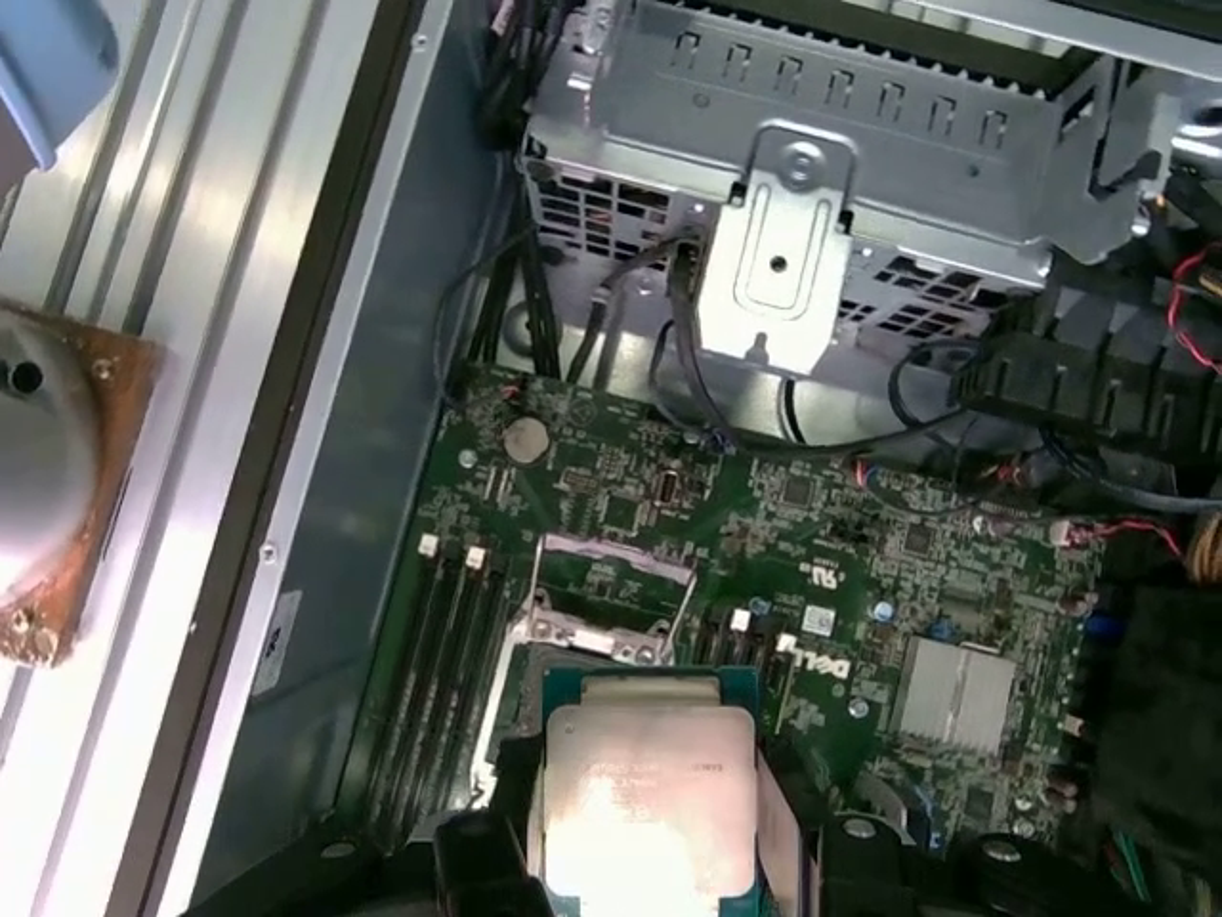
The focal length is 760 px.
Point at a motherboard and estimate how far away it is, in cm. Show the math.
Pixel: (587, 535)
Endpoints: (395, 594), (1070, 688)
Apparent size = √((1070 - 395)² + (688 - 594)²) = 682 px
True size ≈ 30.1 cm
Distance from the camera = focal length × true size / apparent size = 760 × 30.1 / 682 = 33.5 cm
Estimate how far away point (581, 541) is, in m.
0.328
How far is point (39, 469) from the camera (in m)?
0.316
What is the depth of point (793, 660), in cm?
32.6
